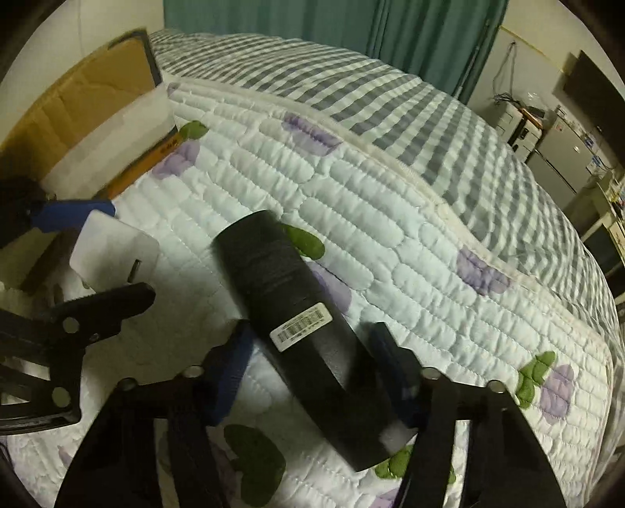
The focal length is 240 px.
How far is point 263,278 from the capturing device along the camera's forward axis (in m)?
0.111

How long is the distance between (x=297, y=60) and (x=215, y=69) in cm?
10.0

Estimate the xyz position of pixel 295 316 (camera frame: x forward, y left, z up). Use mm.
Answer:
(104, 7, -24)

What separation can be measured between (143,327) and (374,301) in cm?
13.1

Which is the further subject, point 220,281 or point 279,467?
point 220,281

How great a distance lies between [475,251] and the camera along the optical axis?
5.07 inches

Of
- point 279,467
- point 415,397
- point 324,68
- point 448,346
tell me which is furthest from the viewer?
point 324,68

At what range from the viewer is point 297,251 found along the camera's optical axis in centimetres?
12.4

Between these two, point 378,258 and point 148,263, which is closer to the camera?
point 148,263

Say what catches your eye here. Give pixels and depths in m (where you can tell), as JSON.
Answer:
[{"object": "pale flat panel", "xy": [113, 144]}, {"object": "black cylinder", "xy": [297, 312], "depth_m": 0.104}]

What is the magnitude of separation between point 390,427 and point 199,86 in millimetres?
314

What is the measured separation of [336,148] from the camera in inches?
5.18

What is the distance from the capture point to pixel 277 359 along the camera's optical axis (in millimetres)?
103

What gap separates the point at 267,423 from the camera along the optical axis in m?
0.098

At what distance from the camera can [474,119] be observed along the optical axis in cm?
18.7

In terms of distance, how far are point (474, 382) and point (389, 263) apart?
8.8cm

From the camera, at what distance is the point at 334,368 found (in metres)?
0.097

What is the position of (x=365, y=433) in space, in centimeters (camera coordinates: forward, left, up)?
(8.6, -2.4, -7.6)
